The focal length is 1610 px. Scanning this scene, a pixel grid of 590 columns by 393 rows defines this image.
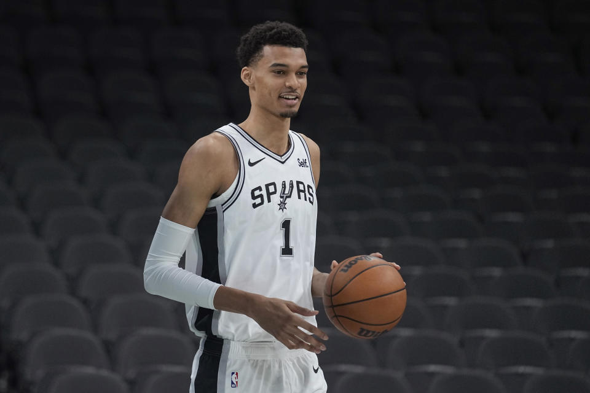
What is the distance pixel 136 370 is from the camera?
8.67 m

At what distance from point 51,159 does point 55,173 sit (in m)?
0.37

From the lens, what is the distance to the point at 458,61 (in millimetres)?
18484

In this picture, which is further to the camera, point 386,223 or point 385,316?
point 386,223

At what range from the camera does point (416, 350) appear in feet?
31.9

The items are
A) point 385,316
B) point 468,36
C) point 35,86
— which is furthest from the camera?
point 468,36

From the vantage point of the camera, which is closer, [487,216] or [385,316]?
[385,316]

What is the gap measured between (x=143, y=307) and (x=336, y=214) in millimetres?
3701

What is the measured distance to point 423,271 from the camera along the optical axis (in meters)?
11.8

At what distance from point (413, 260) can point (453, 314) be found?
1507mm

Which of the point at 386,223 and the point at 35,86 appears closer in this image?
the point at 386,223

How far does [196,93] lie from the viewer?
16141 mm

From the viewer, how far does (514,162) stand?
15500mm

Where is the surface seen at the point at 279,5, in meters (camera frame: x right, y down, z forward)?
(-0.18, -2.26, 19.03)

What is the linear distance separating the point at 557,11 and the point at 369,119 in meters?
4.51

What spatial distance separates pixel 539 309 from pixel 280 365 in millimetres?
6169

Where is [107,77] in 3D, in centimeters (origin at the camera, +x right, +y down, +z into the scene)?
(-183, -117, 1581)

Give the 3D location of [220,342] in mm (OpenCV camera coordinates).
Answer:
(-237, 463, 5121)

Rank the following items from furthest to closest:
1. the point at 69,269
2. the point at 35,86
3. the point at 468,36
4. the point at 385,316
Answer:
the point at 468,36 > the point at 35,86 > the point at 69,269 > the point at 385,316

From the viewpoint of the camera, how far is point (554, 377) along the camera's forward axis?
8.96 m

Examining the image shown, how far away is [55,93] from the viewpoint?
15.3 m

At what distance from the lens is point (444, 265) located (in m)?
12.3

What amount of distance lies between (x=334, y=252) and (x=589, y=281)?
193 centimetres
